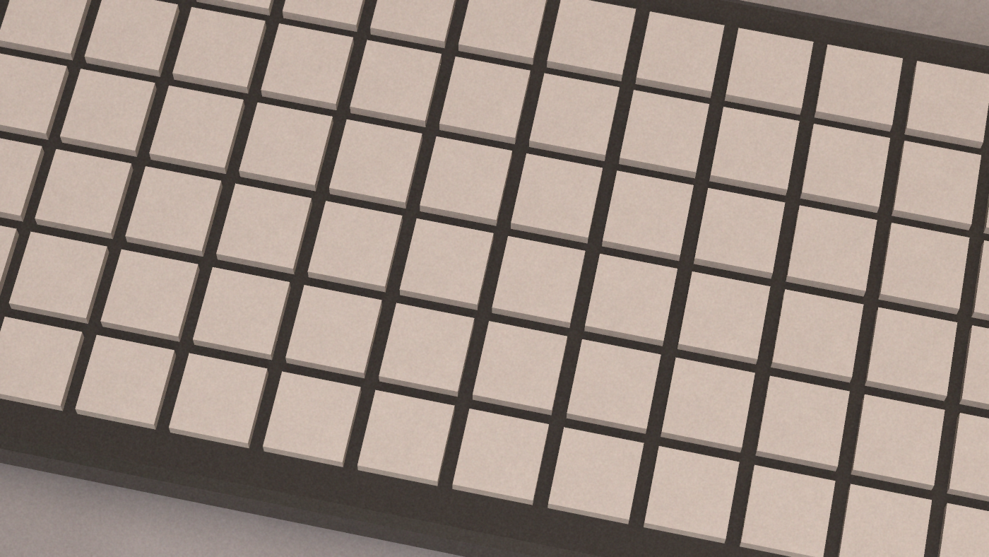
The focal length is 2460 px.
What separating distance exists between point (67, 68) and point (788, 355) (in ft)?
0.53

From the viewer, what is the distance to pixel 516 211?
1.644 ft

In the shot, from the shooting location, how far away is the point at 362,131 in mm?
508

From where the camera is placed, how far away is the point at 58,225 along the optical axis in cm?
50.1

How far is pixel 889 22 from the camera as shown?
53.8 cm

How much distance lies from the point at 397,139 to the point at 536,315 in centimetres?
4.8

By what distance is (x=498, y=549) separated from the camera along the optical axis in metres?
0.48

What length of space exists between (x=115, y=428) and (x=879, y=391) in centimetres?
15.2

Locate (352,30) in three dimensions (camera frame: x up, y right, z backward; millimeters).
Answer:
(52, -30, -520)

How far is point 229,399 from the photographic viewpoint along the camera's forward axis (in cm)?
48.5

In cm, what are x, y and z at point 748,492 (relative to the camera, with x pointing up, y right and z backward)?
(-4.2, 5.0, -48.1)

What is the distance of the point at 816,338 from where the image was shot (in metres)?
0.49

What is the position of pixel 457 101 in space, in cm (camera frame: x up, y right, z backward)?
(3.7, -0.8, -51.1)

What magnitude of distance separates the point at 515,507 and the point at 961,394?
0.09 metres

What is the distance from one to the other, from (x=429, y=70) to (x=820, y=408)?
0.355 ft

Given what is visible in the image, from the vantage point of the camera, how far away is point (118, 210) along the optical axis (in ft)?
1.64

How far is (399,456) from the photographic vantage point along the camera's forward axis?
480mm

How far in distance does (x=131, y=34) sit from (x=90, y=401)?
3.23 inches
